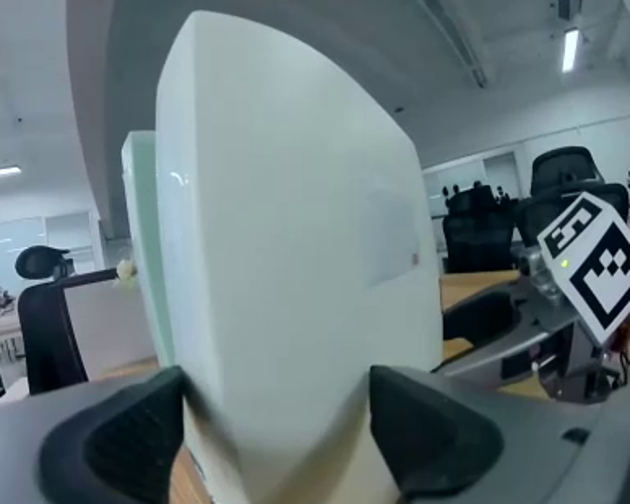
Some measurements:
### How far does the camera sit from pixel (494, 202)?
Roughly 55.2 inches.

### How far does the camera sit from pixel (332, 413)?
Roughly 3.3 inches.

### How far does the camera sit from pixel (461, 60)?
Roughly 121.3 inches.

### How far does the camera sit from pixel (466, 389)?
Roughly 2.4 inches.

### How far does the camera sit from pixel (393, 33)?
Roughly 101.9 inches.

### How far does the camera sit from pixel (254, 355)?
Roughly 2.6 inches.

